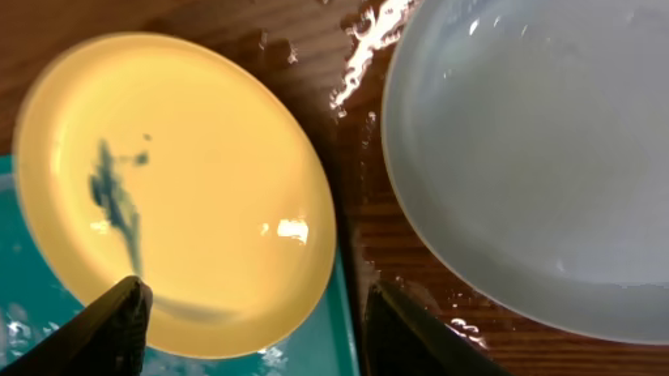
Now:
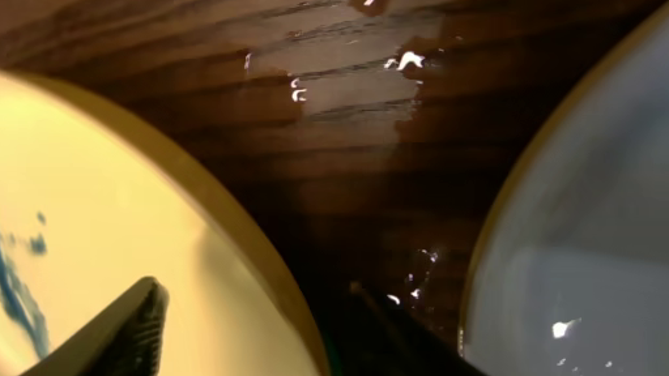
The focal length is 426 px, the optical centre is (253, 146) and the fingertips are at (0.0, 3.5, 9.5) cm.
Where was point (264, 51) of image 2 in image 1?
[272, 31]
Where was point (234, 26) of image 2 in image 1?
[255, 19]
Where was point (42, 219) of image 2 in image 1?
[148, 138]
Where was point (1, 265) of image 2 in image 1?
[110, 183]
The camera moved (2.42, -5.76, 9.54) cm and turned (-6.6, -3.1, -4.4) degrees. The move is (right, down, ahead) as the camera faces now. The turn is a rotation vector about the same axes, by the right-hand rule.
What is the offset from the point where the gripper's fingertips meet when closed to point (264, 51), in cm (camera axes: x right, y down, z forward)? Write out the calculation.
Match in image 1: (272, 31)
Lens distortion: small
Corrected for the turn = (272, 31) rotated by (6.6, 3.1, 4.4) degrees = (307, -21)
Parallax in y = -21 − 51 = -72 px
Pixels from centre = -21 − 146 = -167 px
Depth = (focal length × move down − pixels from centre × move ahead) / parallax = (426 × (-5.76) − (-167) × 9.54) / (-72) = (-2453.76 − (-1593.18)) / (-72) = -860.58 / (-72) = 12.0 cm
Right of the camera = (x − centre x) × depth / focal length = (264 − 253) × 12.0 / 426 = 0.3 cm
Down from the camera = (y − centre y) × depth / focal length = (51 − 146) × 12.0 / 426 = -2.7 cm
From the fingertips = (right, down, depth) − fingertips = (0.3, -2.7, 12.0) − (0.0, 3.5, 9.5) = (0.3, -6.2, 2.5) cm
If I closed now, would that point be between the fingertips? no
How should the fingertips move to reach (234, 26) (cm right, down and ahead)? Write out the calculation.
Match in image 1: (255, 19)
Lens distortion: small
Corrected for the turn = (255, 19) rotated by (6.6, 3.1, 4.4) degrees = (291, -35)
Parallax in y = -35 − 26 = -61 px
Pixels from centre = -35 − 146 = -181 px
Depth = (focal length × move down − pixels from centre × move ahead) / parallax = (426 × (-5.76) − (-181) × 9.54) / (-61) = (-2453.76 − (-1726.74)) / (-61) = -727.02 / (-61) = 11.9 cm
Right of the camera = (x − centre x) × depth / focal length = (234 − 253) × 11.9 / 426 = -0.5 cm
Down from the camera = (y − centre y) × depth / focal length = (26 − 146) × 11.9 / 426 = -3.4 cm
From the fingertips = (right, down, depth) − fingertips = (-0.5, -3.4, 11.9) − (0.0, 3.5, 9.5) = (-0.5, -6.9, 2.4) cm
If I closed now, would that point be between the fingertips? no
